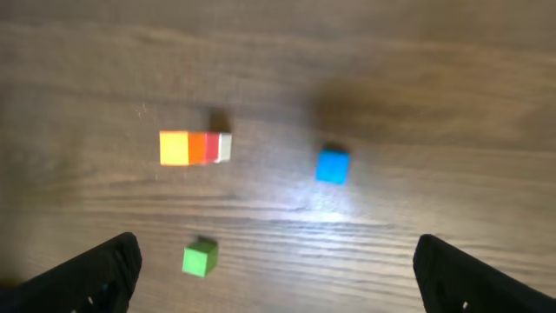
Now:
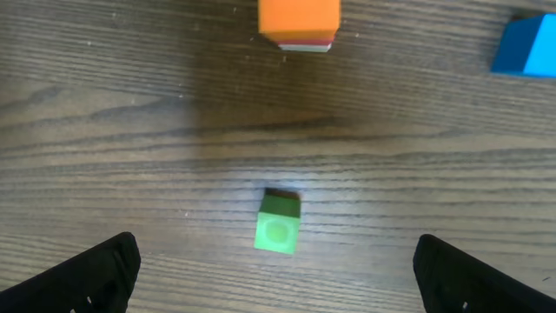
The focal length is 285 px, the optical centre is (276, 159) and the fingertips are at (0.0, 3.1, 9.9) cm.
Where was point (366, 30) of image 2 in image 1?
[249, 149]
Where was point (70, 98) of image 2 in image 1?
[101, 175]
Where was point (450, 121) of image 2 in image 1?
[300, 202]
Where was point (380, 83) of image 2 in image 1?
[259, 177]
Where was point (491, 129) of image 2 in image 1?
[324, 210]
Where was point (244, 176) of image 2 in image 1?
[187, 226]
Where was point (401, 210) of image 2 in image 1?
[278, 257]
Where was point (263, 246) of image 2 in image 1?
[188, 270]
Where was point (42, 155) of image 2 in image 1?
[82, 205]
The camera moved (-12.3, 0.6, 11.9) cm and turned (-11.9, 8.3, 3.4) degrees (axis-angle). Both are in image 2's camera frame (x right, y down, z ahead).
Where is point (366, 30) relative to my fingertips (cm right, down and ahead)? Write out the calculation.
Same point in image 1: (249, 149)
Lens distortion: small
With the camera's turn undone = (249, 149) rotated by (11.9, -8.3, -3.4) degrees = (202, 90)
Parallax in x = 202 - 366 = -164 px
Pixels from centre = 202 - 276 = -74 px
Depth = (focal length * move right - pixels from centre * move ahead) / parallax = (285 * (-12.3) - (-74) * 11.9) / (-164) = (-3505.5 - (-880.6)) / (-164) = -2624.9 / (-164) = 16.0 cm
Right of the camera = (x - centre x) * depth / focal length = (366 - 276) * 16.0 / 285 = 5.1 cm
Down from the camera = (y - centre y) * depth / focal length = (30 - 159) * 16.0 / 285 = -7.2 cm
Offset = (right, down, depth) - fingertips = (5.1, -7.2, 16.0) - (0.0, 3.1, 9.9) = (5.1, -10.3, 6.1) cm
Would closing now pinch that exact spot? no
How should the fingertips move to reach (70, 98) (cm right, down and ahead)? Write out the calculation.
Same point in image 1: (101, 175)
Lens distortion: small
With the camera's turn undone = (101, 175) rotated by (11.9, -8.3, -3.4) degrees = (36, 127)
Parallax in x = 36 - 70 = -34 px
Pixels from centre = 36 - 276 = -240 px
Depth = (focal length * move right - pixels from centre * move ahead) / parallax = (285 * (-12.3) - (-240) * 11.9) / (-34) = (-3505.5 - (-2856)) / (-34) = -649.5 / (-34) = 19.1 cm
Right of the camera = (x - centre x) * depth / focal length = (70 - 276) * 19.1 / 285 = -13.8 cm
Down from the camera = (y - centre y) * depth / focal length = (98 - 159) * 19.1 / 285 = -4.1 cm
Offset = (right, down, depth) - fingertips = (-13.8, -4.1, 19.1) - (0.0, 3.1, 9.9) = (-13.8, -7.2, 9.2) cm
Would closing now pinch that exact spot? no
